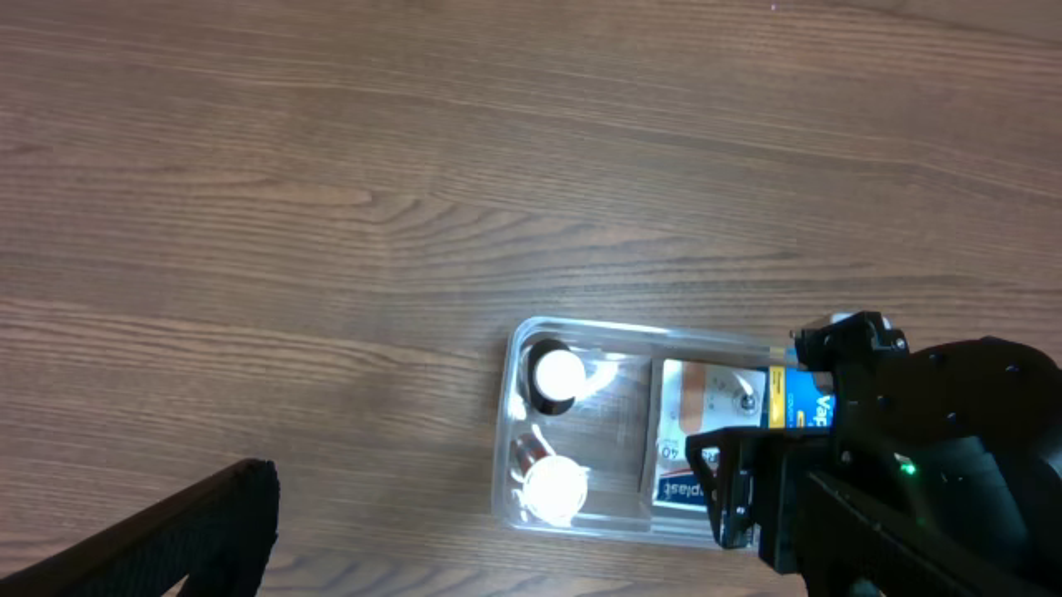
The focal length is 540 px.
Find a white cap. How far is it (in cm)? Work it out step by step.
Location: (558, 367)
Edge pixels: (533, 375), (584, 375)
Apparent size = 584 - 533 = 51 px
Actual size ~ 3.0 cm
Depth = focal length * actual size / apparent size = 540 * 3.0 / 51 = 31.8 cm
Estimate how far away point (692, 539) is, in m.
0.40
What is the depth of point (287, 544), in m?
0.39
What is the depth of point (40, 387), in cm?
39.1
